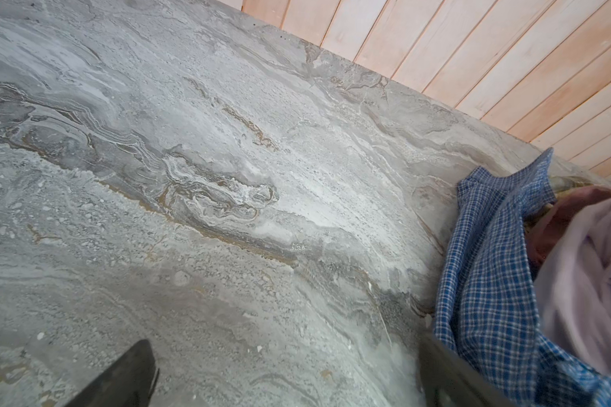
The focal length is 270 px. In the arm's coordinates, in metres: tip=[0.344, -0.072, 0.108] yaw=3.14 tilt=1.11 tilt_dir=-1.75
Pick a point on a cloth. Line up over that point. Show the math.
Cloth: at (486, 308)
Where the gripper would land: (233, 373)
Gap right in the picture: about 0.183 m
Gap up in the picture: about 0.038 m
Picture right, in the arm's axes = (cos(yaw), sin(yaw)) = (cos(3.14), sin(3.14)) = (-1.000, 0.002)
Picture up, in the arm's axes = (-sin(yaw), cos(yaw)) = (-0.002, -1.000)
Move = gap right * picture right + gap up * picture up = 0.183 * (-1.000, 0.002) + 0.038 * (-0.002, -1.000) = (-0.183, -0.038) m
New position = tip + move = (0.344, -0.072) + (-0.183, -0.038) = (0.161, -0.110) m
Length of the move = sqrt((-0.183)^2 + (-0.038)^2) = 0.187 m
Lined up already (within 0.02 m)? 0.187 >= 0.02, so no
